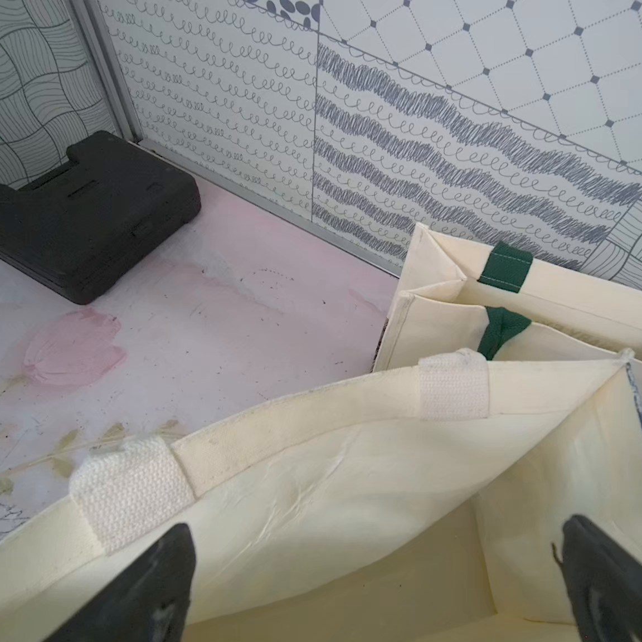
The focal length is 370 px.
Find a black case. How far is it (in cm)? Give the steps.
Location: (76, 213)
Edges: (12, 265), (148, 152)
Size in the image = √((148 − 12)² + (265 − 152)²) = 177 px
Actual size ≈ 23.1 cm
Depth = focal length × actual size ÷ size in the image = 370 × 23.1 ÷ 177 = 48.3 cm
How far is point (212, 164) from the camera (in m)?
0.682
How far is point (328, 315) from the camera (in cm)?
54.8
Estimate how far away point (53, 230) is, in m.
0.471
